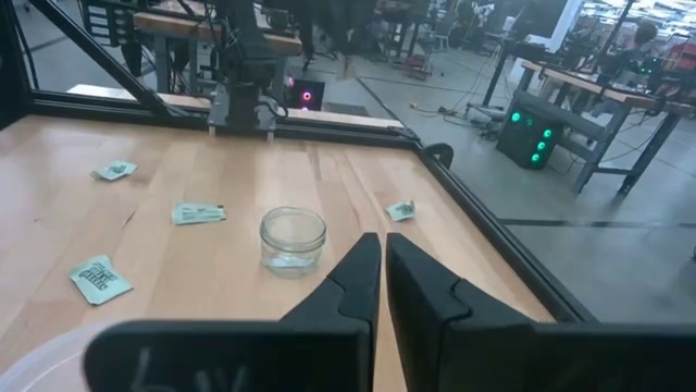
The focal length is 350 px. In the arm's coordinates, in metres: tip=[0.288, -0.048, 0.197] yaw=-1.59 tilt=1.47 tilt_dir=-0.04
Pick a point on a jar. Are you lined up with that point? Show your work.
Jar: pixel (294, 228)
Where the gripper would land if lowered straight down: below the picture
Gap right in the picture ~ -0.041 m
Gap up in the picture ~ 0.247 m
Picture right, in the arm's axes = (cos(yaw), sin(yaw)) = (cos(-1.59), sin(-1.59)) = (-0.019, -1.000)
Picture up, in the arm's axes = (-sin(yaw), cos(yaw)) = (1.000, -0.019)
Move = gap right * picture right + gap up * picture up = -0.041 * (-0.019, -1.000) + 0.247 * (1.000, -0.019) = (0.248, 0.036) m
New position = tip + move = (0.288, -0.048) + (0.248, 0.036) = (0.536, -0.012) m
Length of the move = sqrt(0.248**2 + 0.036**2) = 0.251 m
Lined up (within 0.02 m)? 0.251 >= 0.02, so no
